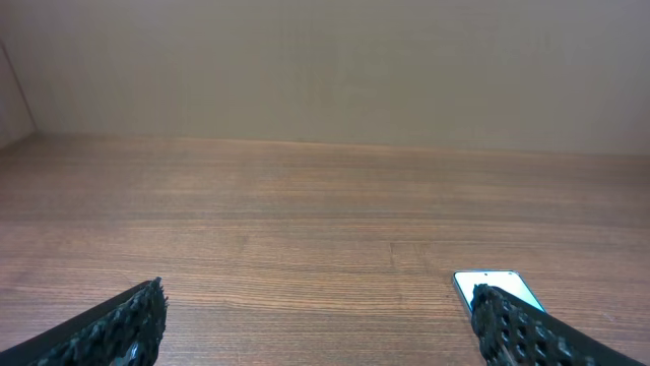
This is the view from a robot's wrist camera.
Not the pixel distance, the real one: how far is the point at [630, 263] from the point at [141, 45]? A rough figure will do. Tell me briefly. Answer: I'd say 754mm.
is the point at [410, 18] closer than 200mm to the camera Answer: Nope
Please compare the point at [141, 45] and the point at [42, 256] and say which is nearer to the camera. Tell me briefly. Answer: I'd say the point at [42, 256].
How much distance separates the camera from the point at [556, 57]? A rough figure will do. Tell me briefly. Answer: About 551mm from the camera.
